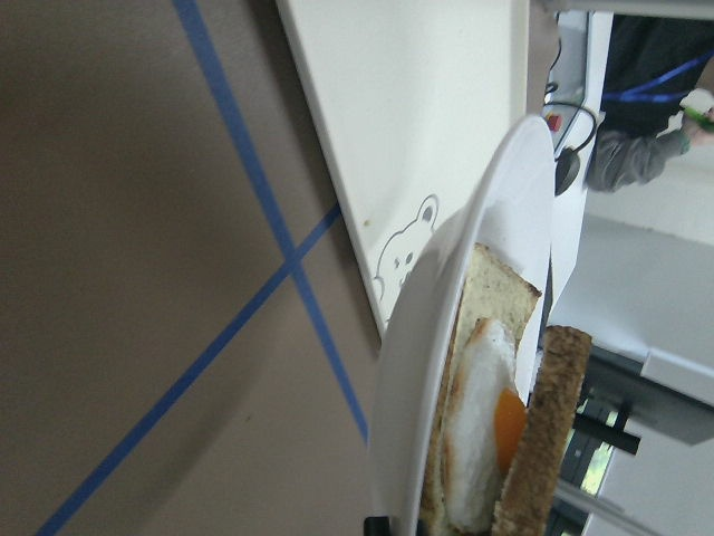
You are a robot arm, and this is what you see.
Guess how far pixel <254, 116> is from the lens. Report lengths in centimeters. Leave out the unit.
24.7
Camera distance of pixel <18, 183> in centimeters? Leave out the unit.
17.3
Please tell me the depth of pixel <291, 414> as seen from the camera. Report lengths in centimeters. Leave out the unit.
35.8
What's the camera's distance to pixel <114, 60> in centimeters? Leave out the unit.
18.6
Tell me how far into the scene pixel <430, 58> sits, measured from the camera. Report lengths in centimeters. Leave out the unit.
35.6
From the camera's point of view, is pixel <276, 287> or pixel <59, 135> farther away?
pixel <276, 287>
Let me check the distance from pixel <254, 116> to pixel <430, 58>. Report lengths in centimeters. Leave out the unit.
16.3
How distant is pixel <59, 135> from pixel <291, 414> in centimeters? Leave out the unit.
23.8
